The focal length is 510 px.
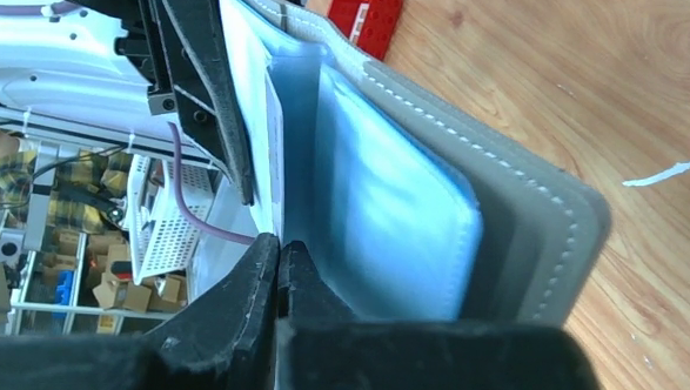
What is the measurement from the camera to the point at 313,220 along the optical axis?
0.14 metres

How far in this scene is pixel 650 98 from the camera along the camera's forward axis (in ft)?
0.85

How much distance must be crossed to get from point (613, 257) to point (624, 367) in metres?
0.05

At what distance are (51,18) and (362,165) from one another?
340mm

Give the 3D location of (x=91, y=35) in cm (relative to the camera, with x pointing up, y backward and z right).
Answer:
(11.4, -34.1, -18.1)

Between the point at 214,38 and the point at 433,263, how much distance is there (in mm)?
133

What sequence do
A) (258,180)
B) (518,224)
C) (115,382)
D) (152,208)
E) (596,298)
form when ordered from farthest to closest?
1. (152,208)
2. (596,298)
3. (258,180)
4. (518,224)
5. (115,382)

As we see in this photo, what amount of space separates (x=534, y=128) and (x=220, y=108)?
21.4 centimetres

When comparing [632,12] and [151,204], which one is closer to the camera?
[632,12]

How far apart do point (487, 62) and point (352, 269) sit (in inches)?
11.10

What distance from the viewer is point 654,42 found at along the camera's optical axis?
263 mm

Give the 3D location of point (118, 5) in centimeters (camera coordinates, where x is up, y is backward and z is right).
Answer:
(11.2, -28.3, -13.3)

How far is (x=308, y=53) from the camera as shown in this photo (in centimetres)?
11.9

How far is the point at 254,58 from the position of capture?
0.15 m

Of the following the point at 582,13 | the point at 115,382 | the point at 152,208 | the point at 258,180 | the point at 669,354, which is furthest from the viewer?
the point at 152,208

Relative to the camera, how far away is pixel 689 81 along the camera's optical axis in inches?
9.68

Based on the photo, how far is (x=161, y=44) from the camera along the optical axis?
0.23 m

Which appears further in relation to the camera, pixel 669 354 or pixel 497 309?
pixel 669 354

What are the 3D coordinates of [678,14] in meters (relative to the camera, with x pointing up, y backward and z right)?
(0.088, -0.255, 0.161)

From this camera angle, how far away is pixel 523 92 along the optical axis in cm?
33.3

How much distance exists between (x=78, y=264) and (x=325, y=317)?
458.6 centimetres

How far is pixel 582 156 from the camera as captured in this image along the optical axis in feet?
0.94

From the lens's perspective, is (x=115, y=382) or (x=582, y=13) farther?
(x=582, y=13)
